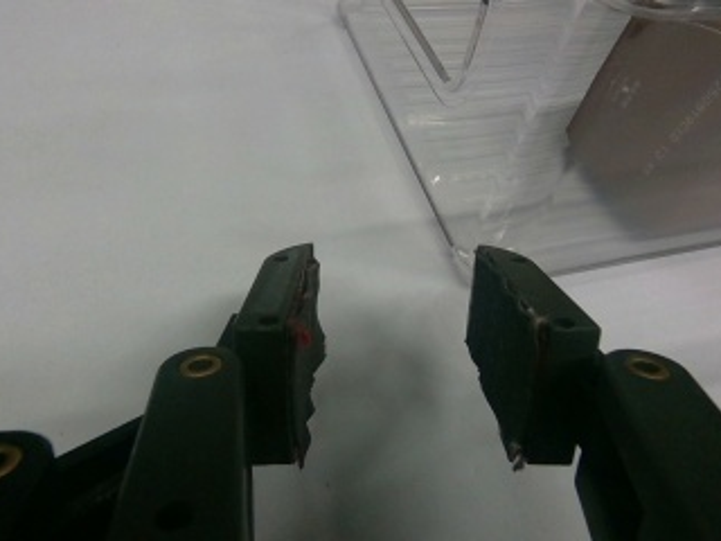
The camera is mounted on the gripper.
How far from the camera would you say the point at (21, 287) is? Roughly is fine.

12 centimetres

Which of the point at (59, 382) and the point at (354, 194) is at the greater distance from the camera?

the point at (354, 194)

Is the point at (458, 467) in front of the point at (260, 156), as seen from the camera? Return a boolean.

true

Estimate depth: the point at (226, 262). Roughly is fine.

14 centimetres

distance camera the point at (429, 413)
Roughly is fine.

12 centimetres

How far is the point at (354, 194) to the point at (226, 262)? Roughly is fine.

5 centimetres

